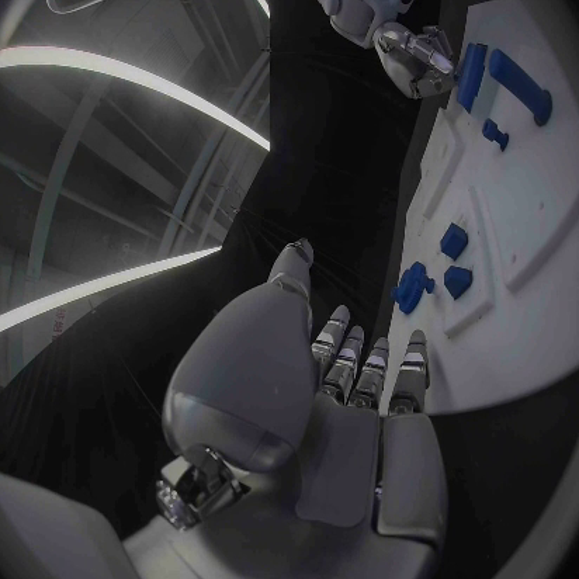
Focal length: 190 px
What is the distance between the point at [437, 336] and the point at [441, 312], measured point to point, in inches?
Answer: 0.7 in
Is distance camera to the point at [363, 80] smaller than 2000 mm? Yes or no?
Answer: Yes
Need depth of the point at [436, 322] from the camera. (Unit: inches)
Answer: 5.4 in
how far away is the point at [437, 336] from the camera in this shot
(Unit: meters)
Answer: 0.128 m
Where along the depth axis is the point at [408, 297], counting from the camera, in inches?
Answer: 7.9 in
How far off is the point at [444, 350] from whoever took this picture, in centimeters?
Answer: 11.3 cm
